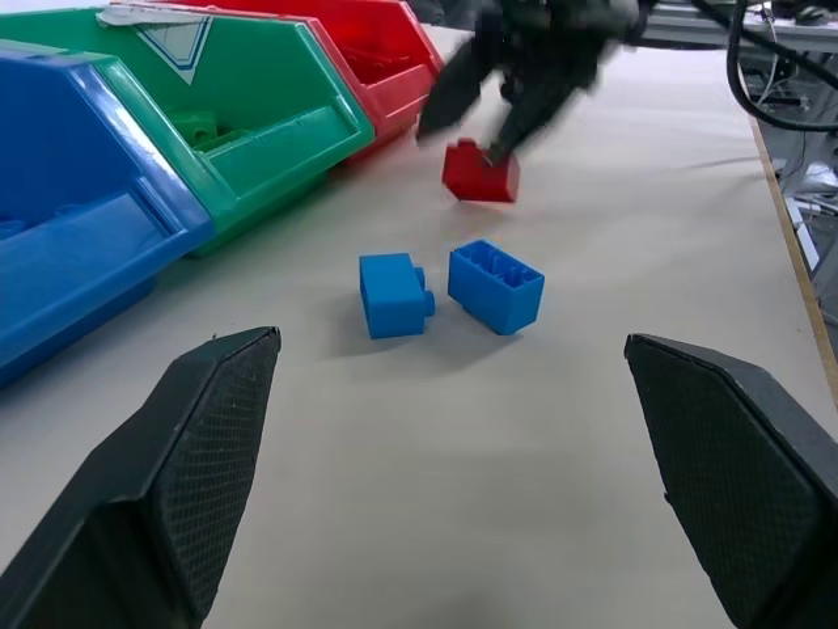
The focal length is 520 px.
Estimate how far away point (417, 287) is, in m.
0.184
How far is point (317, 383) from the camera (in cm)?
16.7
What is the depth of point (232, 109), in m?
0.297
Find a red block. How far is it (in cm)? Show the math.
Pixel: (479, 172)
Opposite edges: (444, 166), (517, 177)
Size in the image = sqrt((517 - 444)**2 + (177 - 166)**2) = 74 px
True size ~ 3.8 cm
Distance from the camera = focal length * true size / size in the image = 520 * 3.8 / 74 = 26.7 cm
